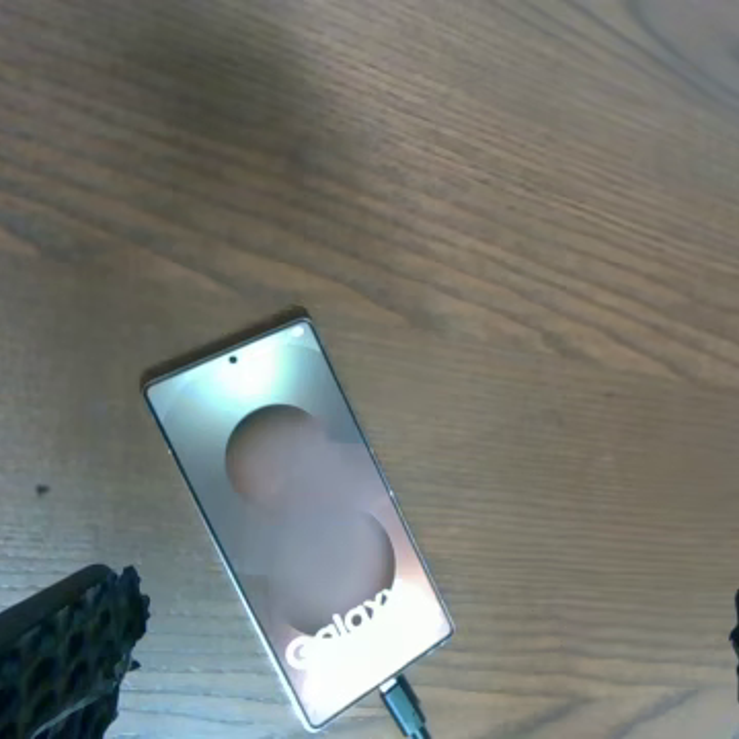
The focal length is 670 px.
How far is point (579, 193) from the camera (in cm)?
39.4
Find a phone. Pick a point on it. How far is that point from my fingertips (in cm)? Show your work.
Where the fingertips would meet: pixel (434, 606), depth ≈ 9.5 cm
Phone: pixel (319, 553), depth ≈ 29.3 cm
Ahead = object depth − fingertip depth = 29.3 − 9.5 = 19.8 cm
Right of the fingertips ≈ -5.3 cm
Down from the fingertips ≈ 4.7 cm
Straight-line distance = √(ahead² + right² + down²) = √(19.8² + (-5.3)² + 4.7²) = 21.0 cm
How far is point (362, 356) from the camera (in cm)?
32.0
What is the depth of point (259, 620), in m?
0.281
